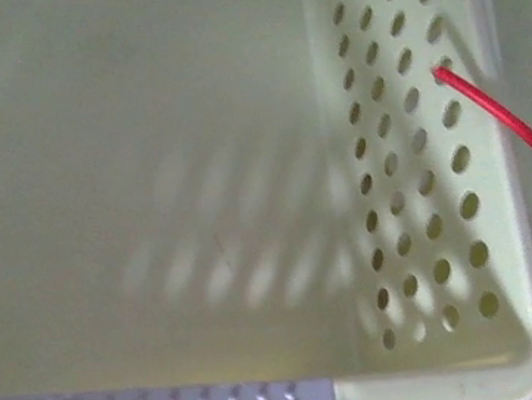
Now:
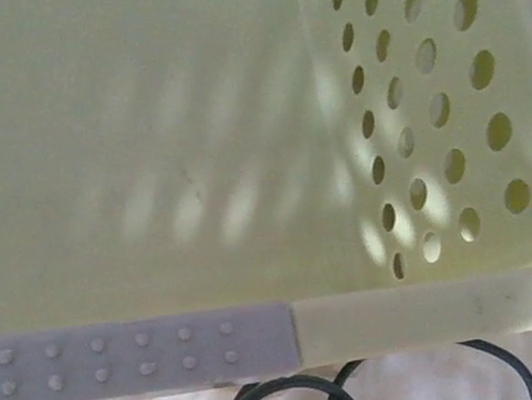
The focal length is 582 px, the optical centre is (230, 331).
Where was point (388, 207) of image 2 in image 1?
[383, 291]
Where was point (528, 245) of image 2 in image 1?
[494, 343]
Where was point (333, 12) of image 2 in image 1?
[349, 125]
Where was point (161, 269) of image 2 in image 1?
[194, 323]
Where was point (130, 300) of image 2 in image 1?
[167, 347]
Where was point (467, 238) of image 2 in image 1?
[447, 328]
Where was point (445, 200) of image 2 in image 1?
[432, 295]
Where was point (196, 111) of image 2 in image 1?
[231, 192]
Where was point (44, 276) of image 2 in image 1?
[98, 321]
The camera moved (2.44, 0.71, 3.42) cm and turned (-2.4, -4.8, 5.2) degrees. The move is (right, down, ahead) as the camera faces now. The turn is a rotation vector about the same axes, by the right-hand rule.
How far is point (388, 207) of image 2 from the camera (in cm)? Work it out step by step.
In image 1: (383, 291)
Lens distortion: small
With the camera's turn undone = (383, 291) rotated by (2.4, 4.8, -5.2) degrees = (432, 249)
Shift in x = 432 − 388 = 44 px
Pixels from centre = 432 − 230 = 202 px
Depth = (focal length × move right − pixels from centre × move ahead) ÷ shift = (582 × 2.44 − 202 × 3.42) ÷ 44 = (1420.08 − 690.84) ÷ 44 = 729.24 ÷ 44 = 16.6 cm
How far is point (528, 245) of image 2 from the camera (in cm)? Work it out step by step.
In image 1: (494, 343)
Lens distortion: small
With the camera's turn undone = (494, 343) rotated by (2.4, 4.8, -5.2) degrees = (554, 291)
Shift in y = 291 − 245 = 46 px
Pixels from centre = 291 − 331 = -40 px
Depth = (focal length × move down − pixels from centre × move ahead) ÷ shift = (582 × 0.71 − (-40) × 3.42) ÷ 46 = (413.22 − (-136.8)) ÷ 46 = 550.02 ÷ 46 = 12.0 cm
